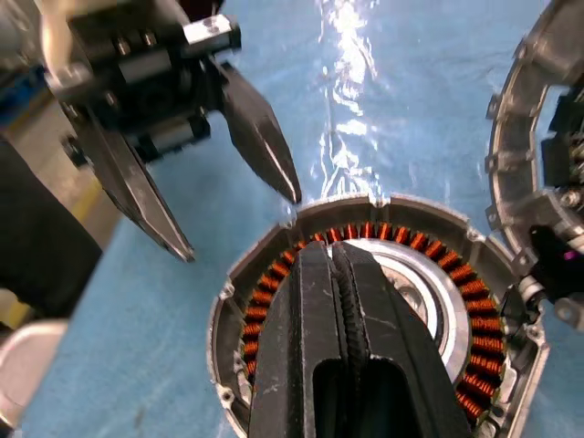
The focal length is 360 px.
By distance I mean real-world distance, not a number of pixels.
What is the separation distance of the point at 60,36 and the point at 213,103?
6.4cm

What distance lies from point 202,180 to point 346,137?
0.095 meters

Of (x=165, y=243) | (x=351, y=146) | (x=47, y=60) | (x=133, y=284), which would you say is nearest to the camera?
(x=165, y=243)

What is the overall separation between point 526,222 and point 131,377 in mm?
151

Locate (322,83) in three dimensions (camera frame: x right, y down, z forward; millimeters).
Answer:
(27, -108, 286)

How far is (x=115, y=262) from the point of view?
0.626 ft

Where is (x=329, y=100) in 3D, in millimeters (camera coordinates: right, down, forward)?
(31, -88, 265)

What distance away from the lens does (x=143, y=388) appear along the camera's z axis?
14.0cm

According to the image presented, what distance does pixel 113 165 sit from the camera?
0.416 ft

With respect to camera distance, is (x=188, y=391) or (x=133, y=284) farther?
(x=133, y=284)

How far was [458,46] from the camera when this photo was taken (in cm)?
28.8

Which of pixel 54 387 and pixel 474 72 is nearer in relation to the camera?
pixel 54 387

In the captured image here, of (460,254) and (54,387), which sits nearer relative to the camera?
(460,254)

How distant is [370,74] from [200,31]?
0.174 m

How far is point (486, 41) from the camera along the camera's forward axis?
284mm

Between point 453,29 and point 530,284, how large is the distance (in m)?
0.293

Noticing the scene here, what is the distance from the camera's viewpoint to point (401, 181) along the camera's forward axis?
189mm

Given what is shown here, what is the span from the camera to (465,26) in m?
0.308

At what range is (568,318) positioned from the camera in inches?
3.41

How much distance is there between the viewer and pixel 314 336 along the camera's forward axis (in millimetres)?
62

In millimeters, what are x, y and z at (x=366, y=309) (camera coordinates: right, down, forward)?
(15, 17, 67)

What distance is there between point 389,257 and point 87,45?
0.134m

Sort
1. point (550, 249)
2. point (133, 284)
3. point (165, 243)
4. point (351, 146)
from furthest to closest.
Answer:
point (351, 146) → point (133, 284) → point (165, 243) → point (550, 249)
